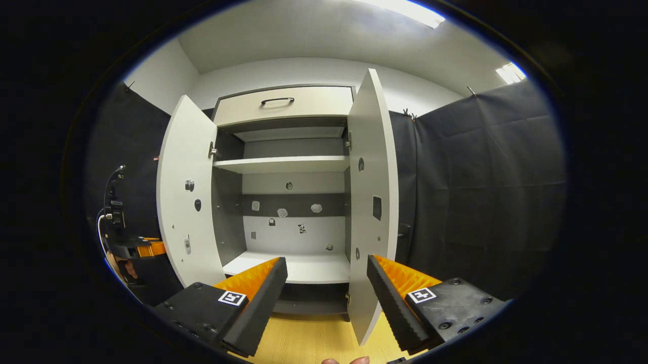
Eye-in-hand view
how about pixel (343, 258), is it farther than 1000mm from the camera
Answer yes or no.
No

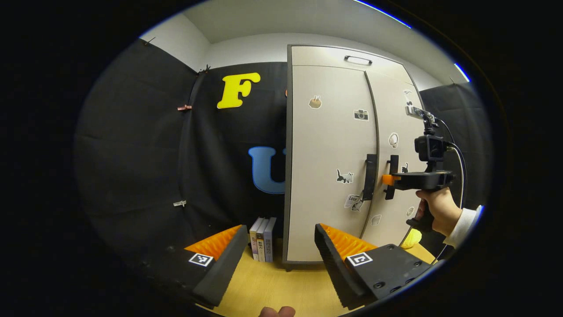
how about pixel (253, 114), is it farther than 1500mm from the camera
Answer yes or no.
No

